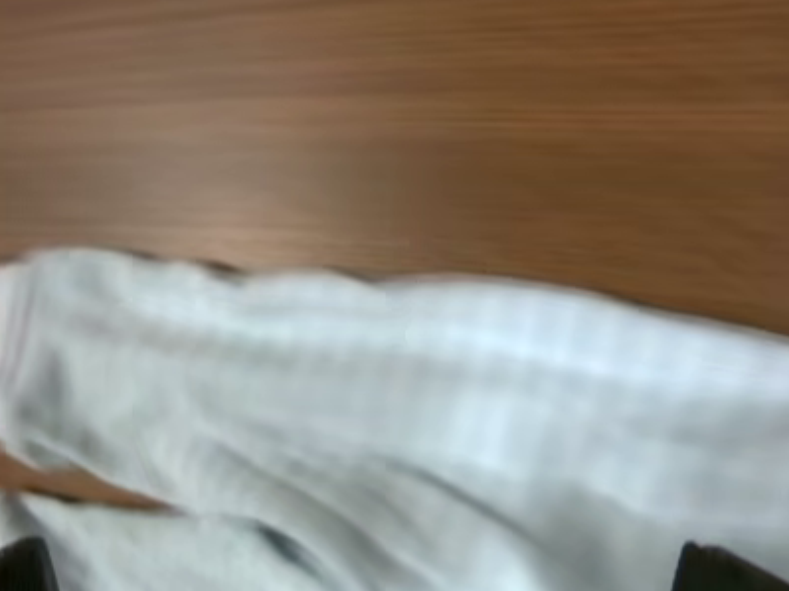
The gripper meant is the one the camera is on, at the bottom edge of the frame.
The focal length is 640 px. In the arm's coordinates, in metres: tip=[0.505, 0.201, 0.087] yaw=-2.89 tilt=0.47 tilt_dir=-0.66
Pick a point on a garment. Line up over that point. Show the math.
Garment: pixel (445, 449)
Where the gripper would land: (477, 439)
Gap right in the image ≈ -0.009 m
Gap up in the image ≈ -0.004 m
Image right, in the arm's axes = (cos(yaw), sin(yaw)) = (cos(-2.89), sin(-2.89)) = (-0.969, -0.249)
Image up, in the arm's axes = (-sin(yaw), cos(yaw)) = (0.249, -0.969)
Move = gap right · image right + gap up · image up = -0.009 · (-0.969, -0.249) + (-0.004) · (0.249, -0.969) = (0.008, 0.006) m
Goal = tip + move = (0.505, 0.201) + (0.008, 0.006) = (0.513, 0.207) m
Length of the move = √(0.008² + 0.006²) = 0.010 m
Lined up before the move (within 0.02 m)? 0.010 < 0.02, so yes
